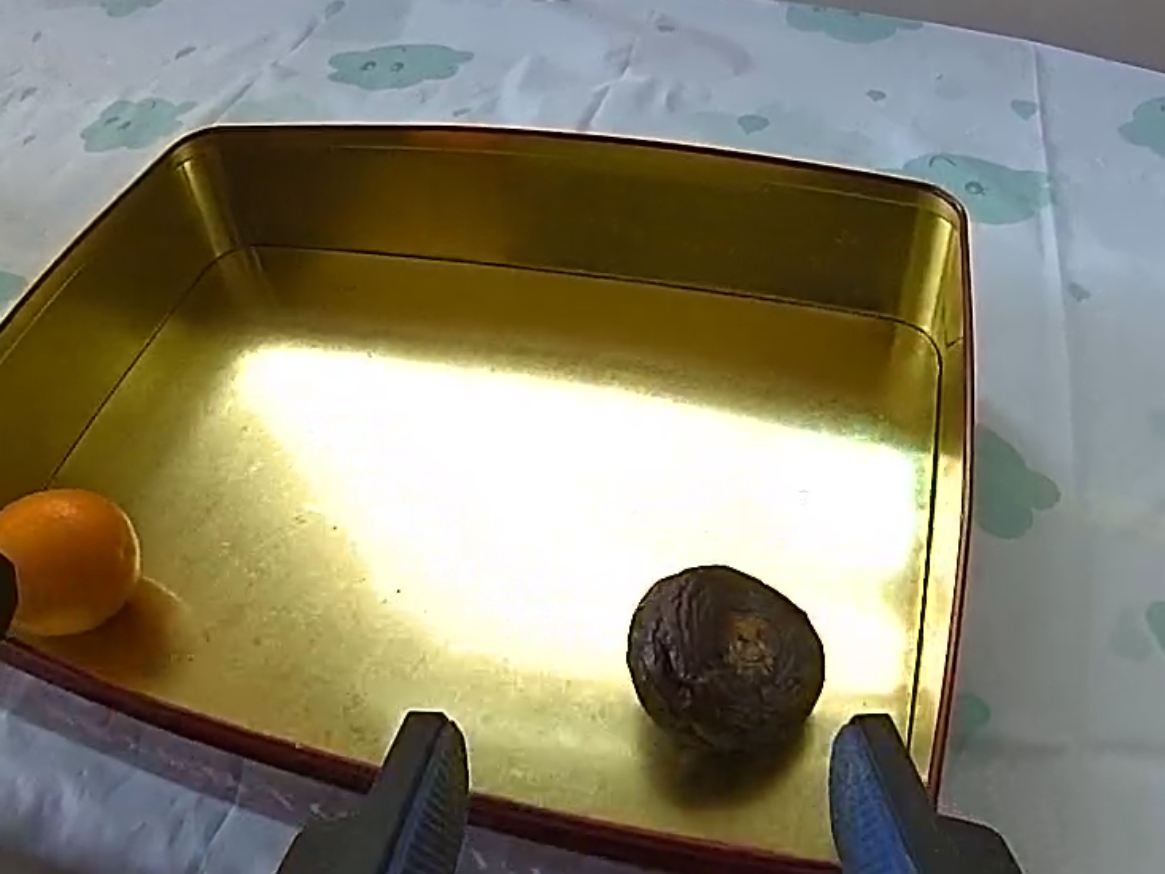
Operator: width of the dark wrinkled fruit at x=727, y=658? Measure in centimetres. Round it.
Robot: 4 cm.
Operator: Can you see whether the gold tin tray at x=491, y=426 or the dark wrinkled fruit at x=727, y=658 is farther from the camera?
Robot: The gold tin tray.
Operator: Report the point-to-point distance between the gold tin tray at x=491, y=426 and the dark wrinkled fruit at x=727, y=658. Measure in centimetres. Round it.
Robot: 10 cm.
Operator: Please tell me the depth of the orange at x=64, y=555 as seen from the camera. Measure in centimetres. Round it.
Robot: 20 cm.
